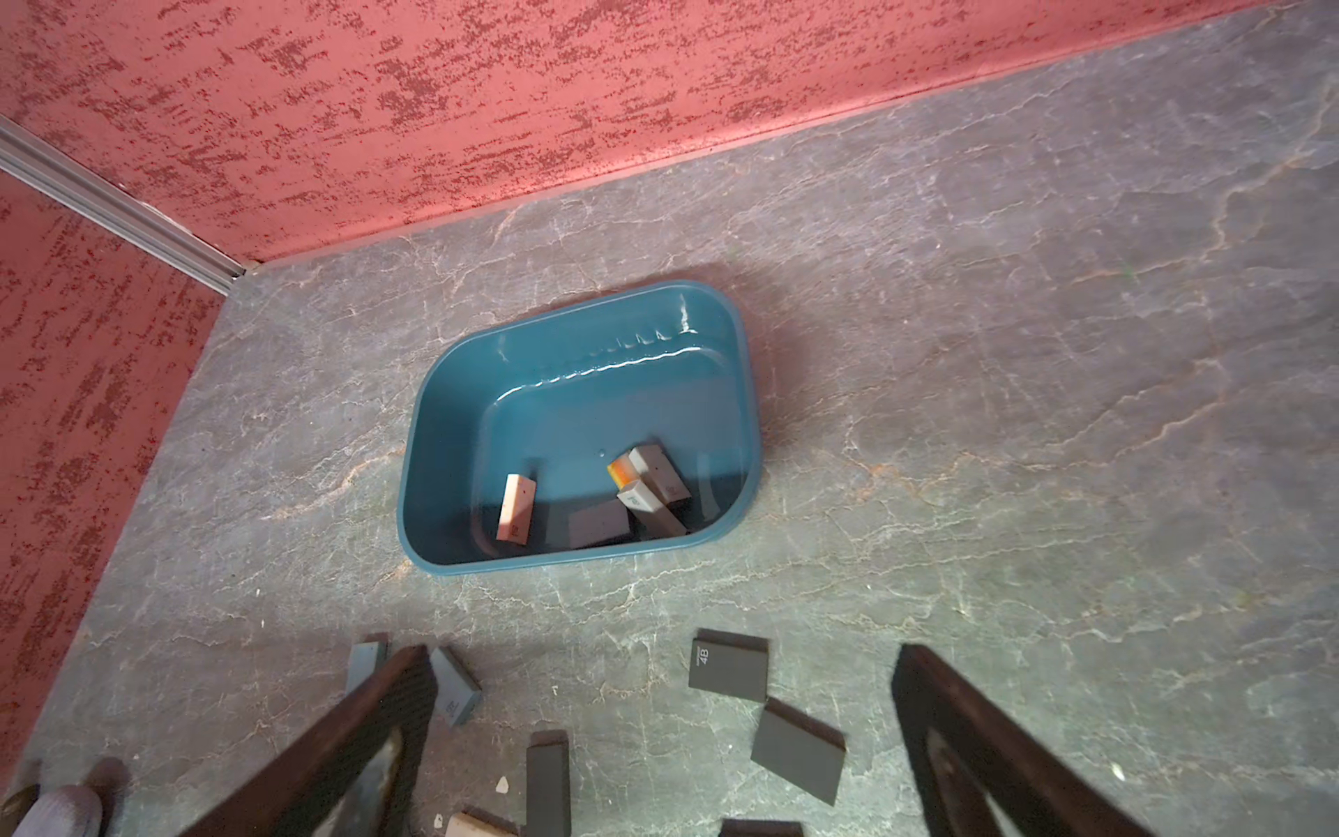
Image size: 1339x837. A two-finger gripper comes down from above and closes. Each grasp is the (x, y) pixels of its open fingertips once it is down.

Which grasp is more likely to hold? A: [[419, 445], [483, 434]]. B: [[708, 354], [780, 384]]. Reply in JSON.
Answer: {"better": "A", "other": "off_balance"}

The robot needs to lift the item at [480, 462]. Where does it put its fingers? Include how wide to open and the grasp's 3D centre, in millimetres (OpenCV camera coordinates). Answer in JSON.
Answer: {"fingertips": [[569, 588], [570, 545]], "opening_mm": 24, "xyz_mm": [-57, 91, 295]}

